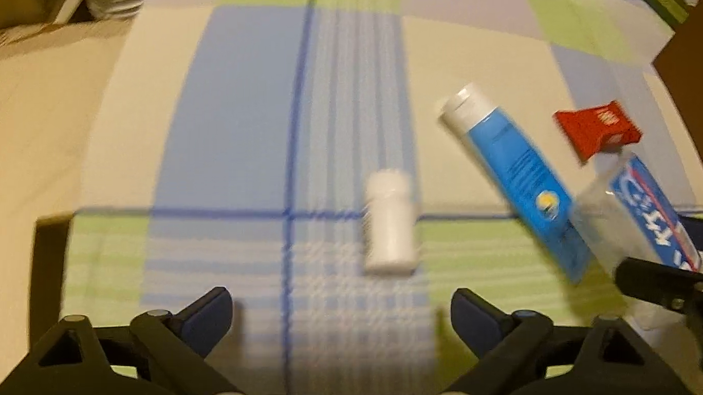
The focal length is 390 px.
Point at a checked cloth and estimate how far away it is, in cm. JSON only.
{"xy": [270, 54], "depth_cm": 24.2}
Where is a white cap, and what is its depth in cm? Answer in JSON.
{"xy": [468, 107], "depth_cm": 21.3}
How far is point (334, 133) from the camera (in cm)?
22.2
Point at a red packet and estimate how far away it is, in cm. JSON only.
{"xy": [599, 128], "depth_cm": 23.0}
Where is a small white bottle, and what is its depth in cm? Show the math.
Location: (389, 228)
Edge pixels: (390, 168), (391, 275)
Apparent span = sqrt((391 - 390)**2 + (275 - 168)**2) = 107 px
True span ~ 5.2 cm
Depth = focal length * true span / apparent span = 390 * 5.2 / 107 = 19.0 cm
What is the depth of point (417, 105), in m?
0.24
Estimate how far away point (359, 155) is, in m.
0.22
